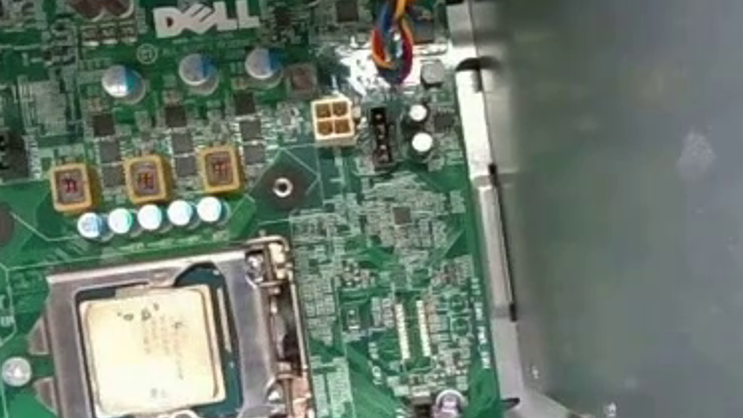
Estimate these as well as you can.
- Picture the camera frozen in place: which way must the cpu move to reach the horizontal centre of the image?
- Right.
- Does the cpu have a width smaller than 0.9 inches?
- No.
